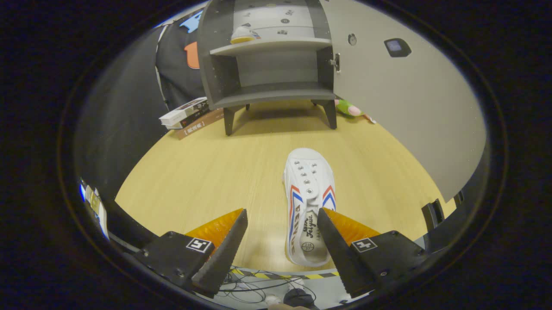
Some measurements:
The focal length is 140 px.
> Between the tabletop at (194, 181) and the spot at (331, 106), which is nearer the lens?
tabletop at (194, 181)
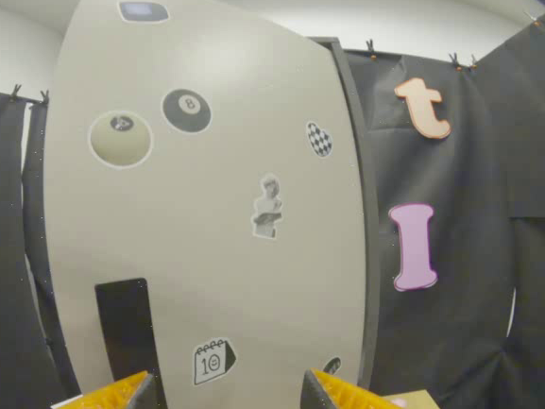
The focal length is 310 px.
> Between the spot at (2, 252) and the spot at (30, 223), which is nearer the lens?
spot at (2, 252)
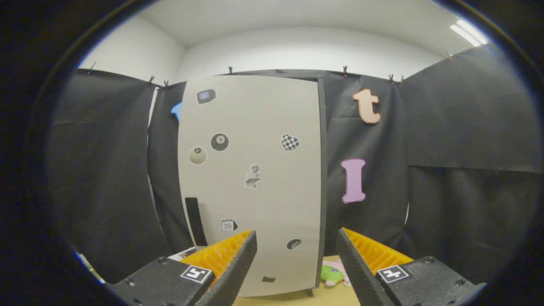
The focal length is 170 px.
> Between the spot at (386, 265) and the spot at (343, 215), which is nearer the lens?
spot at (386, 265)
